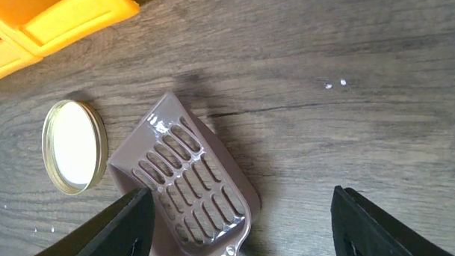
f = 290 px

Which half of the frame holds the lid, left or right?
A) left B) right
A
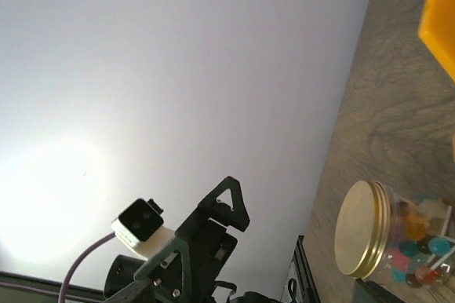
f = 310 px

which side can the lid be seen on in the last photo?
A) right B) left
A
